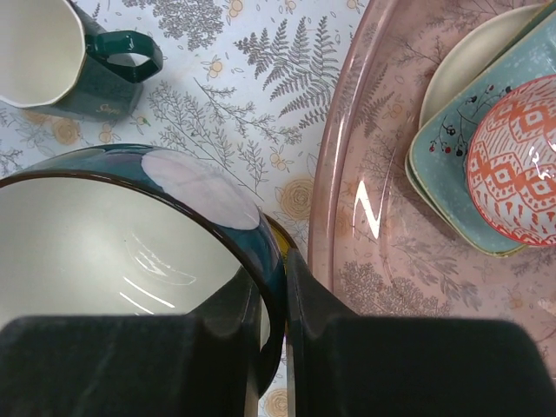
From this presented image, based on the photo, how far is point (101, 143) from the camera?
346 millimetres

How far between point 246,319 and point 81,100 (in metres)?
0.248

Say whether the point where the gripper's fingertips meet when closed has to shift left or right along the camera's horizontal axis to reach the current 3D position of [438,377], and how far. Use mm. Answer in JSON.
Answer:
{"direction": "right", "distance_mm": 16}

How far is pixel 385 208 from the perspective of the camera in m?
0.330

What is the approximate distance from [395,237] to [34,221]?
293 millimetres

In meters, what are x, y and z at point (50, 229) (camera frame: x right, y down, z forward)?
(-0.085, 0.007, 0.127)

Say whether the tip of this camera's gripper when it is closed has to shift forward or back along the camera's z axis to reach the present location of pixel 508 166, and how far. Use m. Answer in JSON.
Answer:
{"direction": "forward", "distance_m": 0.081}

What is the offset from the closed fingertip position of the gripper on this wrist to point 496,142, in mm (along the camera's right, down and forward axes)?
(151, -67, 83)

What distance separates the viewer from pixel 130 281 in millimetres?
146

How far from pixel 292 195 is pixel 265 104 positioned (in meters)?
0.092

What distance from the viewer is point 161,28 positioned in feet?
1.085

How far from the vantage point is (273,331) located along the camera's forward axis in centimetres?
10.6

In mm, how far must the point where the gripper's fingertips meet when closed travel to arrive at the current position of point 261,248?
42

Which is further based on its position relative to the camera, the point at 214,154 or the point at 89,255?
the point at 214,154

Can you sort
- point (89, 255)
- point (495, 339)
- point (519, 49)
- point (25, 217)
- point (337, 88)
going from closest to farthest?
point (495, 339) < point (25, 217) < point (89, 255) < point (337, 88) < point (519, 49)

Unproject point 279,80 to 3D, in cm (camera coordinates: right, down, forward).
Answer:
(0.1, -12.7, 32.7)

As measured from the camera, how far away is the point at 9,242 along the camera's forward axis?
11.9 centimetres

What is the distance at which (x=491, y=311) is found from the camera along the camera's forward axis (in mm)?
331

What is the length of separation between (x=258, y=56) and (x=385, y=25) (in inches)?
7.18

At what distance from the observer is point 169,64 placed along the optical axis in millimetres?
333

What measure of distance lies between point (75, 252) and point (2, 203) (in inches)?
1.40

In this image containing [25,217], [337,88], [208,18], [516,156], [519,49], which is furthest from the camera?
[208,18]

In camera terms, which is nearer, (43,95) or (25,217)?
(25,217)

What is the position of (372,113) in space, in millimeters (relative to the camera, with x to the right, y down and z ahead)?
(89, -94, 323)

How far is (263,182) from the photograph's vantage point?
338 millimetres

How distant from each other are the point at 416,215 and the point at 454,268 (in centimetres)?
6.4

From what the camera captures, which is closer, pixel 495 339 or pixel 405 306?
pixel 495 339
